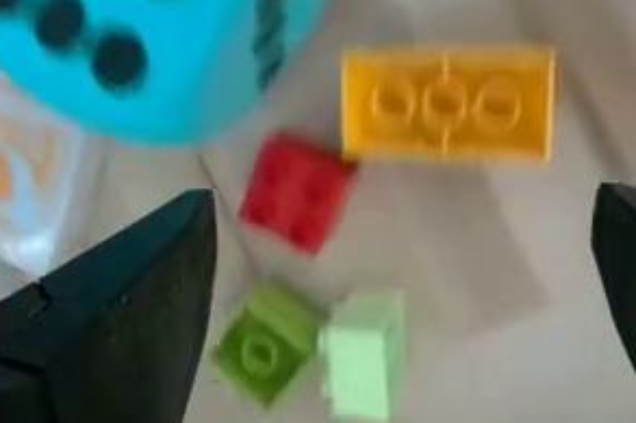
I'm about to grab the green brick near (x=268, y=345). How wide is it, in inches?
About 1.1 inches
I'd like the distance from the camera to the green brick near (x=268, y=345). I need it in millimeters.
About 249 millimeters
